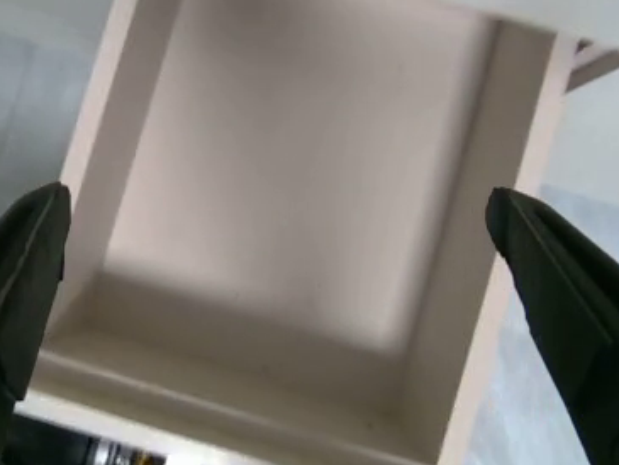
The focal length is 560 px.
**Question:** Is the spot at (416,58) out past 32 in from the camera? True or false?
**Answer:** False

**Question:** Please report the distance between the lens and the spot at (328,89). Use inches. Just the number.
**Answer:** 21.7

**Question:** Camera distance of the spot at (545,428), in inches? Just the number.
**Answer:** 39.0

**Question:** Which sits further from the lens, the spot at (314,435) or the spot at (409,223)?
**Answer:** spot at (409,223)

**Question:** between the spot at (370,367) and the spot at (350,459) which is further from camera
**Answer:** spot at (370,367)

